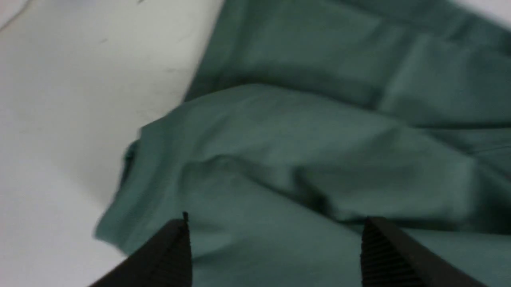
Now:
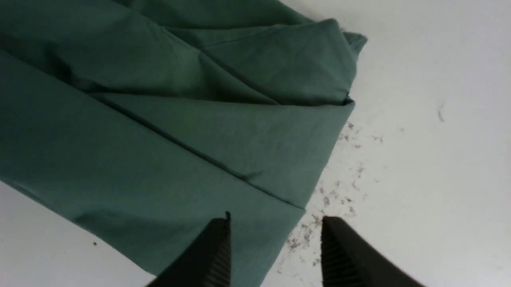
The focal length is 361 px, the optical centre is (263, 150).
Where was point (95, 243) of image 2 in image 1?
out of view
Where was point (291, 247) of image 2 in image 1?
out of view
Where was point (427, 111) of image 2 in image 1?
out of view
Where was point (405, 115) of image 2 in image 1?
out of view
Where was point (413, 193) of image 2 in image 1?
out of view
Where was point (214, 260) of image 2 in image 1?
on the gripper
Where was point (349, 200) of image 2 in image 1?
out of view
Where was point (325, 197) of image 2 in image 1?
out of view
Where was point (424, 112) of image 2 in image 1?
out of view
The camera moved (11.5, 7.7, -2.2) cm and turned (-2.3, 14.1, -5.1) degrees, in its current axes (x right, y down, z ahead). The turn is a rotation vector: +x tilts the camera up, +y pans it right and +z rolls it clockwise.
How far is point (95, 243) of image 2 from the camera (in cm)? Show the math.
Match in image 1: out of view, so can't triangulate
Depth by eye ≈ 29.3 cm
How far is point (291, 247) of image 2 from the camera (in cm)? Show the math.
Match in image 1: out of view, so can't triangulate
Depth by eye ≈ 27.8 cm
